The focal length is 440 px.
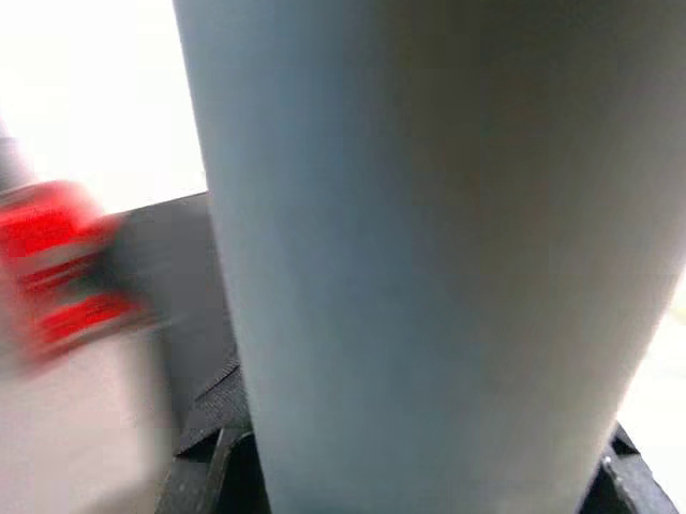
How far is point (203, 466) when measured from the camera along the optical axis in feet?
0.201

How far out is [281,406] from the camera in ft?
0.193

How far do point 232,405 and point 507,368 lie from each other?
42mm

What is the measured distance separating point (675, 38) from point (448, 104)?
1.9 centimetres

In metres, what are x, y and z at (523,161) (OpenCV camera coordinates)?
(0.016, -0.008, 0.038)

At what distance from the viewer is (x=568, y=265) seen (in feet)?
0.143

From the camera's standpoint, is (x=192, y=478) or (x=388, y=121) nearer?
(x=388, y=121)

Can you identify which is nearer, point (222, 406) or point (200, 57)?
point (200, 57)

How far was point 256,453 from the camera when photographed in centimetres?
6.5

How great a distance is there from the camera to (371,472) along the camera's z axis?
2.31 inches

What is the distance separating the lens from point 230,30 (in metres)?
0.039

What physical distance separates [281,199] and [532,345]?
0.032 metres

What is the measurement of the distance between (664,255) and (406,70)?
35mm

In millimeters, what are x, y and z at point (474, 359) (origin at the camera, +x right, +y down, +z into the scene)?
(15, 12, 48)

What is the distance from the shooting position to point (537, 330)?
4.7 centimetres

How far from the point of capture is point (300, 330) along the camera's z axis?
5.1 centimetres

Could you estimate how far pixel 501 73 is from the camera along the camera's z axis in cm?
3.6

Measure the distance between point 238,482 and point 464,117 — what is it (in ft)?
0.190

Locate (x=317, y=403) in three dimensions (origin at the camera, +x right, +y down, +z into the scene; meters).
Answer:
(-0.003, 0.019, 0.055)

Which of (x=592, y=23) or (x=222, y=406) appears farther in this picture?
(x=222, y=406)

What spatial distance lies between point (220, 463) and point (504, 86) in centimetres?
6.0
